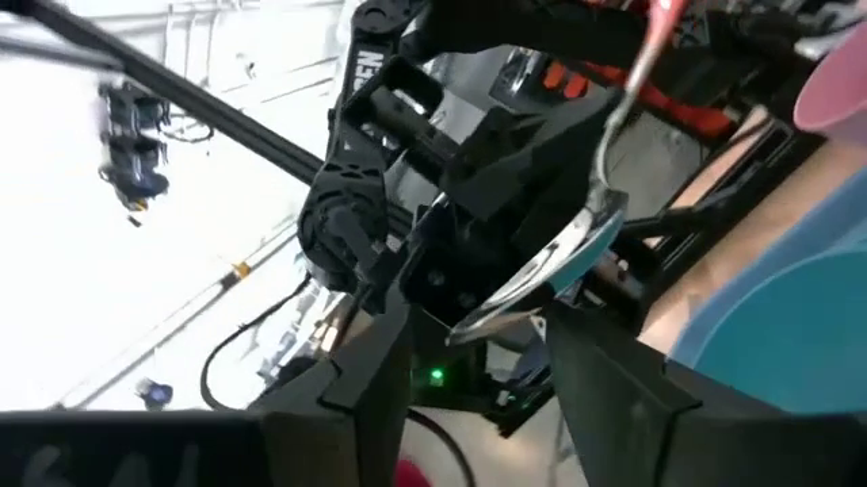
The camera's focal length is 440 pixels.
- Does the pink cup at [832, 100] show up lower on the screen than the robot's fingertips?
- No.
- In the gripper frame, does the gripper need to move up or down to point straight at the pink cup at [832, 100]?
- Up.
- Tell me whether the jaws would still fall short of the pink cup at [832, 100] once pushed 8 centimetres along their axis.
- Yes.
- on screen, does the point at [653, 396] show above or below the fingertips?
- Below.
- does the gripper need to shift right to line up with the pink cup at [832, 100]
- Yes.
